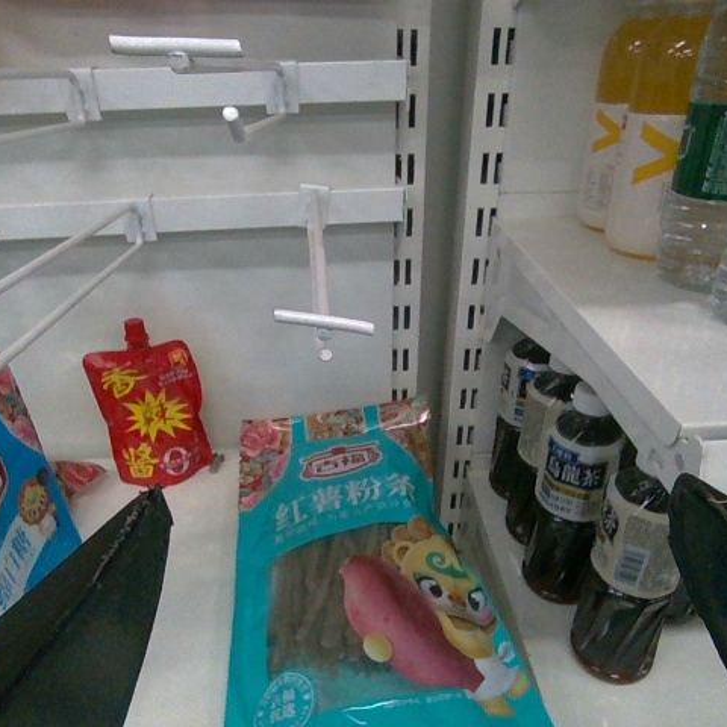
How much distance separates the camera from the teal noodle bag @ (365,624)?
1: 10 cm
2: 41 cm
3: 20 cm
-> 2
What up/down adjustment of the end effector, in its own frame, centers it on the teal noodle bag @ (365,624)?
1: 28 cm up
2: 28 cm down
-> 2
